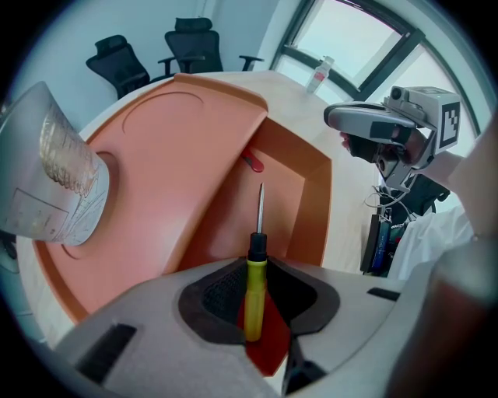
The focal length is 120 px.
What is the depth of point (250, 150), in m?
0.166
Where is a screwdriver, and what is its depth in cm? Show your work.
Location: (255, 268)
Edge pixels: (246, 262), (266, 263)
Size in pixels = sqrt((266 - 246)^2 + (263 - 262)^2) = 20 px
Physical size ≈ 1.7 cm
Depth = focal length * physical size / size in pixels = 120 * 1.7 / 20 = 10.2 cm
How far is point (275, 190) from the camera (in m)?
0.156
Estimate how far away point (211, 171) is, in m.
0.069
